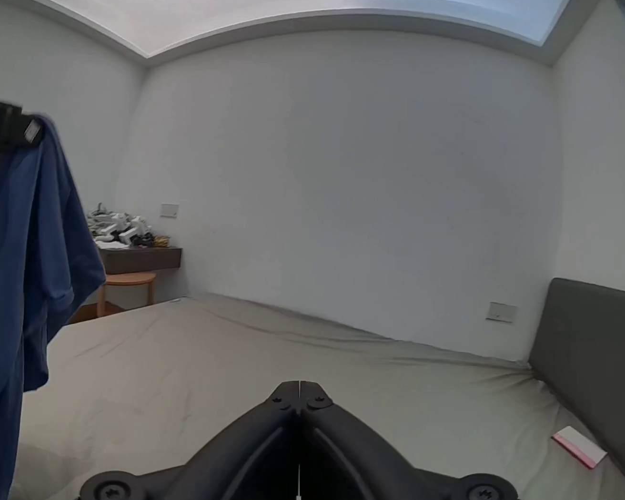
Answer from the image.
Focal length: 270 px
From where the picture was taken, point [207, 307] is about 1.340 m away.
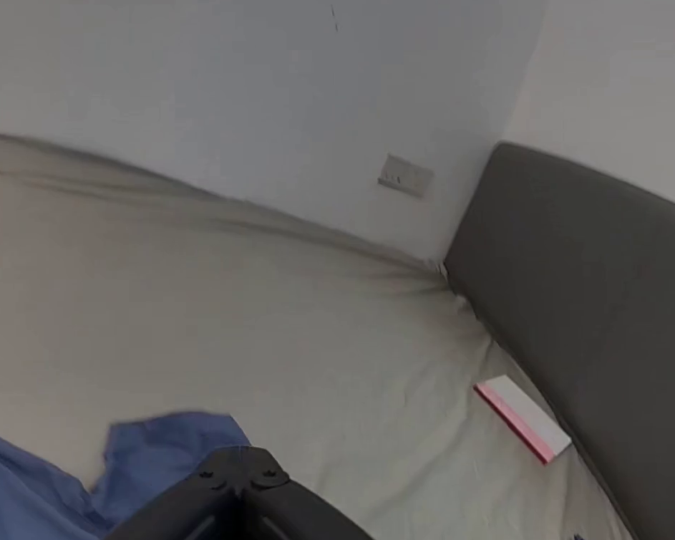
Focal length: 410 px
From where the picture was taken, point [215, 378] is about 0.498 m away.
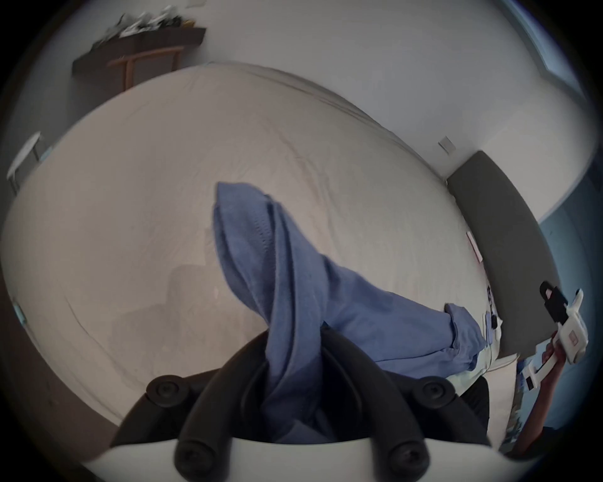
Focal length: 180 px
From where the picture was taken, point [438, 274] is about 0.568 m away.
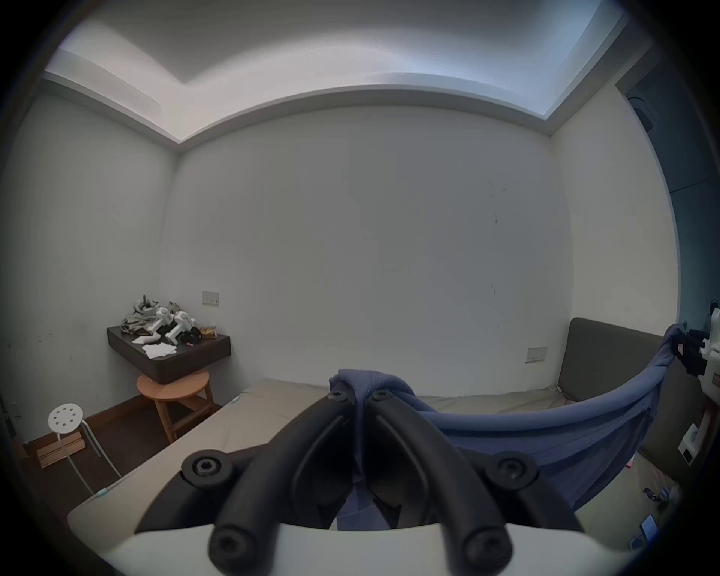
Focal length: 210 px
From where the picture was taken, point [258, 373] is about 1.358 m away.
